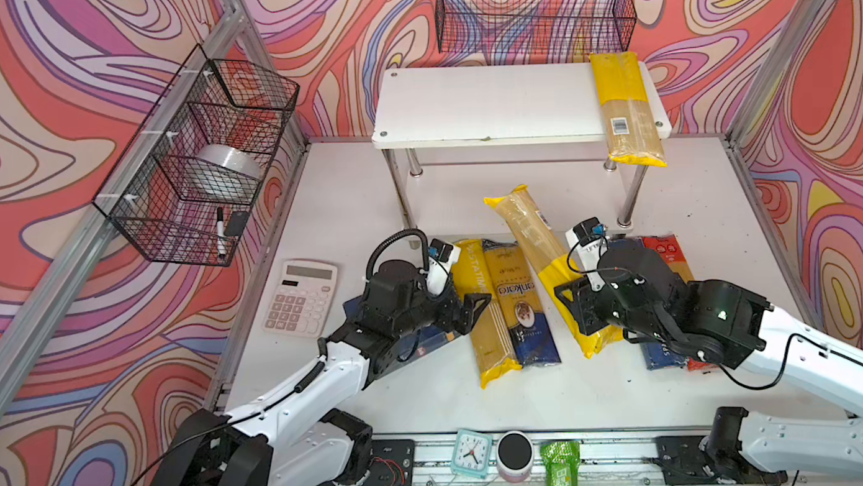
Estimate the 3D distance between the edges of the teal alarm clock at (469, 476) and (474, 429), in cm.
6.6
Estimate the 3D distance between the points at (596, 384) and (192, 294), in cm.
76.1
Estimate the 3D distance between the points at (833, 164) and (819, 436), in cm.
57.3
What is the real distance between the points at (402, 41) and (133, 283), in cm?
69.2
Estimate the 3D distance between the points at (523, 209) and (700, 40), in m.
0.666
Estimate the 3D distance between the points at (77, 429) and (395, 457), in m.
0.430
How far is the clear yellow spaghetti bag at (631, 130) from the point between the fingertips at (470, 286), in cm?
40.2
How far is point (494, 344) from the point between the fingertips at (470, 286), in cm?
11.9
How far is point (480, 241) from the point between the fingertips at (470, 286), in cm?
17.1
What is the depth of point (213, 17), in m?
0.909
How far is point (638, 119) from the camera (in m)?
0.743
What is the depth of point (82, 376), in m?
0.607
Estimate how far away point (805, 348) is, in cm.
45.3
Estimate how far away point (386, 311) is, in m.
0.653
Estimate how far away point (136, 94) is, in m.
0.707
